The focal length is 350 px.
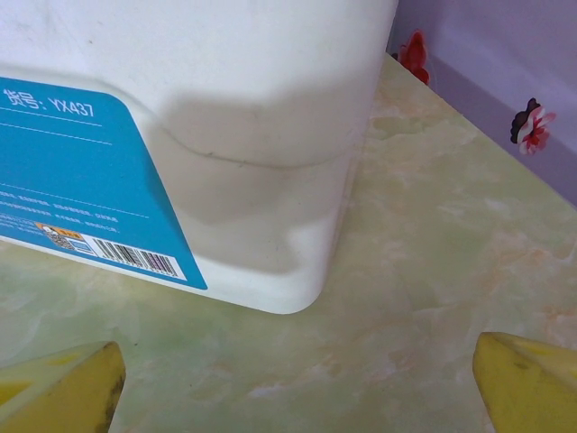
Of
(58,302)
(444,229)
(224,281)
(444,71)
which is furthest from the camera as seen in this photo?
(444,71)

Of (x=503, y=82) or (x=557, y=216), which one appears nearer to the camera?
(x=557, y=216)

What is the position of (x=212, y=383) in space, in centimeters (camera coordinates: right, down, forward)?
(-3.4, 7.3, 15.2)

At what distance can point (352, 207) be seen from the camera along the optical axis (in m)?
0.221

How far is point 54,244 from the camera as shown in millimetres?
173

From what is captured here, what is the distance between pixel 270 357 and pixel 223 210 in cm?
8.3

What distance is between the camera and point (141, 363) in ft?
0.519

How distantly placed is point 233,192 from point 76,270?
143 millimetres

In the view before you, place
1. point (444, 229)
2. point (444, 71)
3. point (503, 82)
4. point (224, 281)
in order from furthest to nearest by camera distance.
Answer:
1. point (444, 71)
2. point (503, 82)
3. point (444, 229)
4. point (224, 281)

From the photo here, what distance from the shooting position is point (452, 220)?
21.2 cm

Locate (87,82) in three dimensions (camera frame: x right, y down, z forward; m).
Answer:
(-0.048, -0.032, 0.082)

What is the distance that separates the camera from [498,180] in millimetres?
235

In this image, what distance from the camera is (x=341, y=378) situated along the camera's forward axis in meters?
0.152

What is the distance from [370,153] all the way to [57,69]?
210 millimetres

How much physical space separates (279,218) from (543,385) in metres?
0.074

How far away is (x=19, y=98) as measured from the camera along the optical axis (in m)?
0.096

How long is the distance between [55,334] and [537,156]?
37.5cm

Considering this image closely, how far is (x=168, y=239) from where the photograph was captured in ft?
0.440

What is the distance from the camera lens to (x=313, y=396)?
14.8 centimetres

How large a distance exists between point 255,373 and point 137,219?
0.084 meters

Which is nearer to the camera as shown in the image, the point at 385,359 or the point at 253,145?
the point at 253,145

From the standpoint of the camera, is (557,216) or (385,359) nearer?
(385,359)

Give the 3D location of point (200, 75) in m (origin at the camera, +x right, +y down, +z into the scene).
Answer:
(-0.018, -0.029, 0.070)
